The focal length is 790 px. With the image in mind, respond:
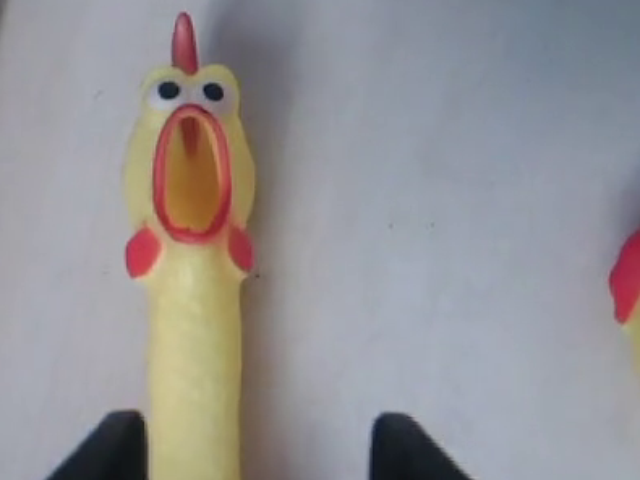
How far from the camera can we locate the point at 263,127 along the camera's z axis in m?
0.248

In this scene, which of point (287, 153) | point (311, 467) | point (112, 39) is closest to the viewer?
point (311, 467)

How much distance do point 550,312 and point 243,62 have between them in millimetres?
119

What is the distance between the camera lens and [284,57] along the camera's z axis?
25.2cm

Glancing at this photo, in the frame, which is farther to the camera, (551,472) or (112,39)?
(112,39)

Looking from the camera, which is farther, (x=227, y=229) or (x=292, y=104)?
(x=292, y=104)

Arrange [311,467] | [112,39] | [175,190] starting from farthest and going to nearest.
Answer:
[112,39] > [311,467] > [175,190]

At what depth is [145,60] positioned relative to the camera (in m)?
0.262

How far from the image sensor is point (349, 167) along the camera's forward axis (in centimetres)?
24.0

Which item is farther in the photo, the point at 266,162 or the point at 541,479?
the point at 266,162

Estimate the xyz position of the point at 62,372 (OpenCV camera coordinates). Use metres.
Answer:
(-0.081, 0.042, 0.246)

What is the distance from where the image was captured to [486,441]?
21.7 centimetres

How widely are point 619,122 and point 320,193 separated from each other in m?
0.084

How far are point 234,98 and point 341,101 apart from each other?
4.3 cm

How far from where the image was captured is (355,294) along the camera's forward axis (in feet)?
0.760

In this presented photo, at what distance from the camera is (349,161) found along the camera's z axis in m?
0.240

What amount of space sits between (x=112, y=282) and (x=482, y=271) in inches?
4.44

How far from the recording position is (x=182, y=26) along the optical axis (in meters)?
0.226

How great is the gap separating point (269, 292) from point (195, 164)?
0.053 metres

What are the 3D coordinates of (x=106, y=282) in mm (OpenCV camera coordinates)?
(-68, 14, 249)

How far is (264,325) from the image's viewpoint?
235 millimetres

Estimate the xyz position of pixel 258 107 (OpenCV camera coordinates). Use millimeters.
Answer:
(-19, -41, 250)

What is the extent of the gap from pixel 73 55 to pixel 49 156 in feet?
0.117
